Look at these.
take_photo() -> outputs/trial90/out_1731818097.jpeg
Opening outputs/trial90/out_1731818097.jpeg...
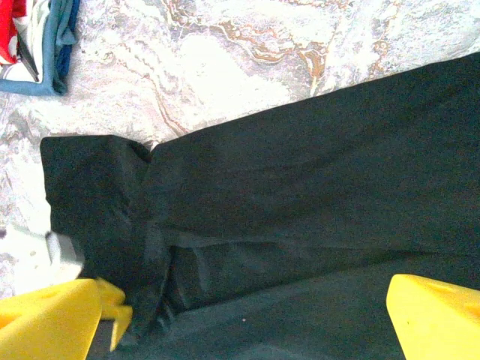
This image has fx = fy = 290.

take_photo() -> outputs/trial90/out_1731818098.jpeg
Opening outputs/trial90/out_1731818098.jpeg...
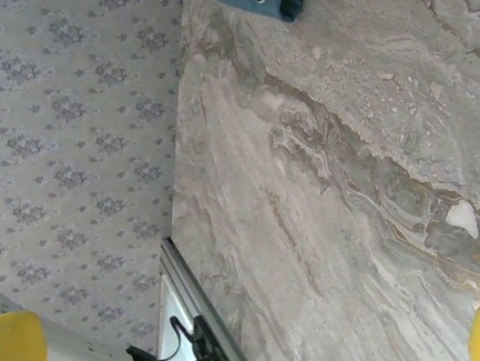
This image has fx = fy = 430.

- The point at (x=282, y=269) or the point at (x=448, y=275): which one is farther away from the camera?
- The point at (x=282, y=269)
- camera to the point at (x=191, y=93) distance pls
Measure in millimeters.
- 632 mm
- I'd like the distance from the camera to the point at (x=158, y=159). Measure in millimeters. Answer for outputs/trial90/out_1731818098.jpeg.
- 773 mm
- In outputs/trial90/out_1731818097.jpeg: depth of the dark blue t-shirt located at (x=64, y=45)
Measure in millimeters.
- 420 mm
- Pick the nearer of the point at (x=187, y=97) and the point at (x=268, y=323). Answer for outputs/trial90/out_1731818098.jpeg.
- The point at (x=268, y=323)
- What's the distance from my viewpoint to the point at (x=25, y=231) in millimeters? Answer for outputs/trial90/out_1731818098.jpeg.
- 723 mm
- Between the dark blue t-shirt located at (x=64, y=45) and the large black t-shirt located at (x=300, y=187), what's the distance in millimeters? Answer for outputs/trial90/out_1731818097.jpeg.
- 407 mm
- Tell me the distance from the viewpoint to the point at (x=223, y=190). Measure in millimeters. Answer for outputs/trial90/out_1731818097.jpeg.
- 279 mm
